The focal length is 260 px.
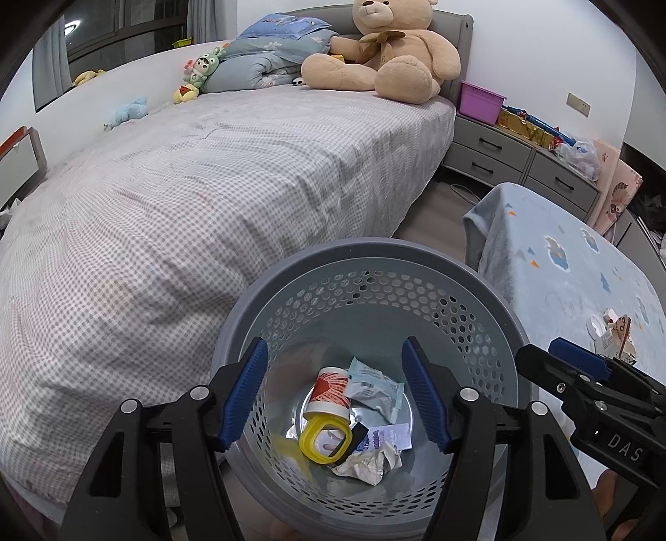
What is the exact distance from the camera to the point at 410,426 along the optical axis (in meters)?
0.340

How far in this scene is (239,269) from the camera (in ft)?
0.866

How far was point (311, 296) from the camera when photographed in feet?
0.877

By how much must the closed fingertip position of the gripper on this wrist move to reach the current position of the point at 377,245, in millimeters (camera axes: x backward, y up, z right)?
(-120, 73, 43)

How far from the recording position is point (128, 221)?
202mm

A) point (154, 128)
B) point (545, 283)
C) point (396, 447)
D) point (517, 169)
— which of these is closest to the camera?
point (545, 283)

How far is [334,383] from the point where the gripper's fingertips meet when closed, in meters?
0.255

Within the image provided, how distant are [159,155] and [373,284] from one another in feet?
1.376

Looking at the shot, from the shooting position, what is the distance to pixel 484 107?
0.896 meters

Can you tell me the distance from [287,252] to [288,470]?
24.5 centimetres

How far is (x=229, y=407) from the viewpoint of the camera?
2.79 inches

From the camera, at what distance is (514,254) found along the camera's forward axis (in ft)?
0.975

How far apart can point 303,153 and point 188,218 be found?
7.19 inches

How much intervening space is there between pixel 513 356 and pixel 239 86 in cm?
142.2

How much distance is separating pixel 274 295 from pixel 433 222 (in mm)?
1027

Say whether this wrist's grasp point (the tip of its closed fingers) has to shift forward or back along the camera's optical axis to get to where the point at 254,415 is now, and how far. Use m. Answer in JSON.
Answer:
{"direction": "forward", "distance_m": 0.060}

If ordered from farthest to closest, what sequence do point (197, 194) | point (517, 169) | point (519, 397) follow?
1. point (517, 169)
2. point (197, 194)
3. point (519, 397)

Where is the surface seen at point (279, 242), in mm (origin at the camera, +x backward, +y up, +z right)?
(-300, 50, -65)

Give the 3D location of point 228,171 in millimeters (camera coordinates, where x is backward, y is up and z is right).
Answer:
(-269, 136, -127)

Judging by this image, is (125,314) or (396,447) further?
(396,447)

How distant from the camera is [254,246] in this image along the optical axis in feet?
0.899

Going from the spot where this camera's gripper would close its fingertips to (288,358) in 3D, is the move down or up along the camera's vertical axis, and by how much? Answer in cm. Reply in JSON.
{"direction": "down", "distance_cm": 5.3}

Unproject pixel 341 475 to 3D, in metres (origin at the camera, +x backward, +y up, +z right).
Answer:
(-0.273, -0.255, 0.010)

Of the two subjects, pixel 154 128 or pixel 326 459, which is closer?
pixel 326 459

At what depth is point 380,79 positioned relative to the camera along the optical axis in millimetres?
663

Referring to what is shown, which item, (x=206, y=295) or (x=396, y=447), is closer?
(x=206, y=295)

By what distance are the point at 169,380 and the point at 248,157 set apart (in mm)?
287
